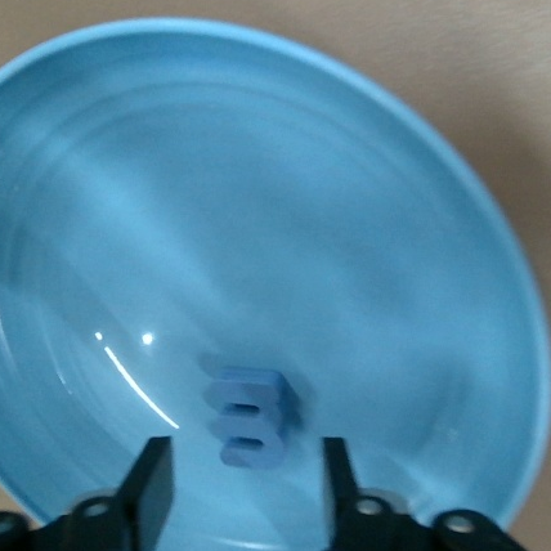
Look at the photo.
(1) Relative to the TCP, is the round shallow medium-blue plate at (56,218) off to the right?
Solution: no
